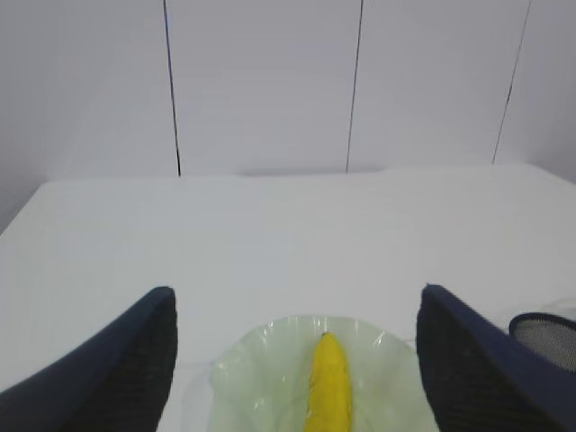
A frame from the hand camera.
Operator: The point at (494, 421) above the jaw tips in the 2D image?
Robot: no
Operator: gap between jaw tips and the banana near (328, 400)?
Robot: 308 millimetres
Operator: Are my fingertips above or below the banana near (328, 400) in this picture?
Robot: above
